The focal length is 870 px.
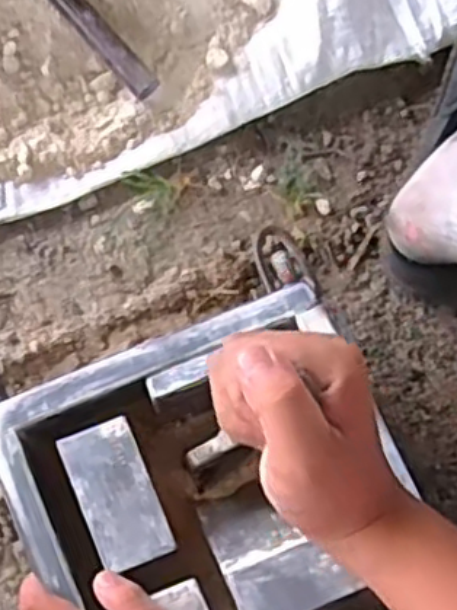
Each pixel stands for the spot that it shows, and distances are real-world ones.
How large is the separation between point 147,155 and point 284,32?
6.11 inches

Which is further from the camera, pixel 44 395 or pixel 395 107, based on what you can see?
pixel 395 107

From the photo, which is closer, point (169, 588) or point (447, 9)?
point (169, 588)

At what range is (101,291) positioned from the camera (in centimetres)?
71.5

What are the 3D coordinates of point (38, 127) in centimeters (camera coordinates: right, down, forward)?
(-16.3, -15.2, 74.0)

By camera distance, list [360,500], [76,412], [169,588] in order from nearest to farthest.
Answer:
[360,500]
[169,588]
[76,412]

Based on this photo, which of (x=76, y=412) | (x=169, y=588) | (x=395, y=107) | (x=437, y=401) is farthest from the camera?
(x=395, y=107)

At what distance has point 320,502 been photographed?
38.1 cm

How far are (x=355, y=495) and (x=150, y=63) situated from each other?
48.6 cm

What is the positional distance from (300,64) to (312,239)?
0.490ft

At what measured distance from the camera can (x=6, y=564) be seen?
2.144ft

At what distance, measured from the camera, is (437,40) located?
0.787m

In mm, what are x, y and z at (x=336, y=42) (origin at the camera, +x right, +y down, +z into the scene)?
(90, -221, 761)

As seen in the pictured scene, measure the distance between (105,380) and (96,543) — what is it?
4.21 inches

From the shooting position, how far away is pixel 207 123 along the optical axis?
2.457 feet

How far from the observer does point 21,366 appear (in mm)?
688

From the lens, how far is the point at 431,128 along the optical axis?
757 mm

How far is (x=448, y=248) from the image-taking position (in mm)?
673

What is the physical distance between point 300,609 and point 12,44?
51.4cm

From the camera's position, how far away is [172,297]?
0.717 metres

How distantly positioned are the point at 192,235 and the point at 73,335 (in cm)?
13.3

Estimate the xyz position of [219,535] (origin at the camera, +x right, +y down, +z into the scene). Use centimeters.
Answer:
(-0.7, 15.8, 58.8)
